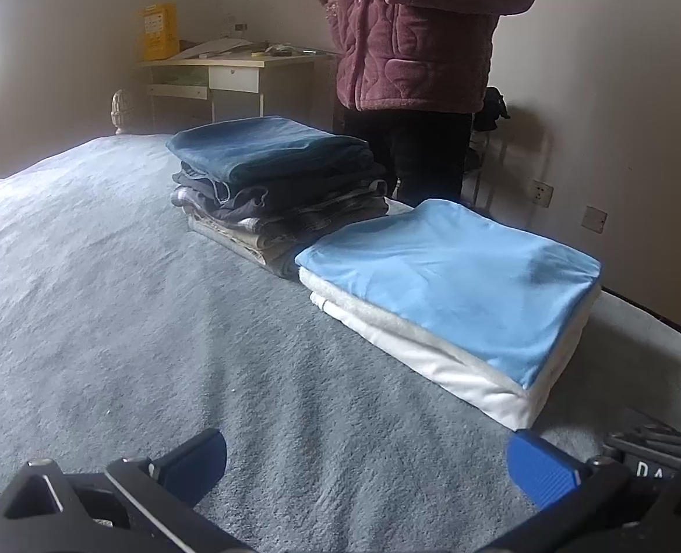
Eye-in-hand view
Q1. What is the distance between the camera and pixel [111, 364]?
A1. about 43.2 cm

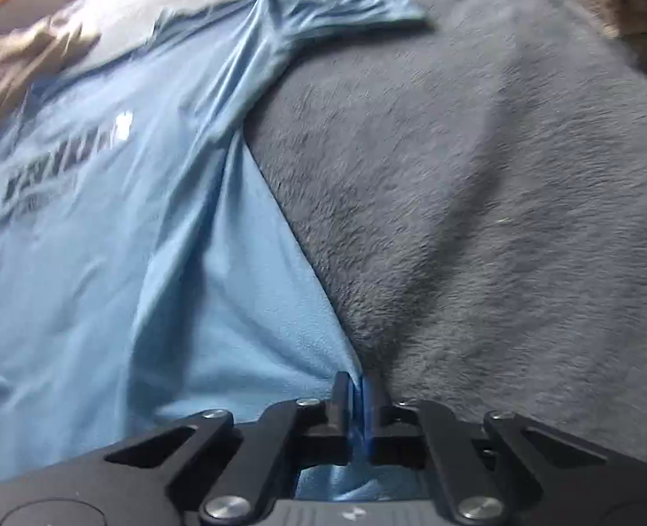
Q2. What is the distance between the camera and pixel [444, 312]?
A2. about 18.7 cm

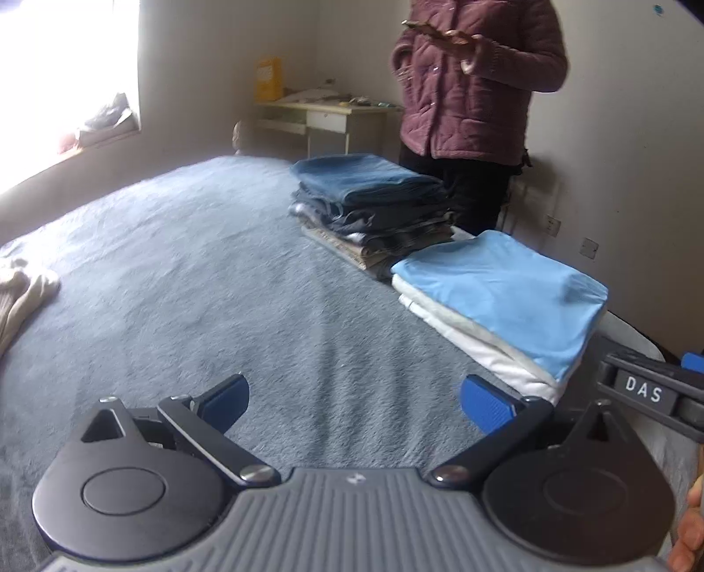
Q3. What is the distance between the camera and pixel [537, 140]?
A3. about 124.7 cm

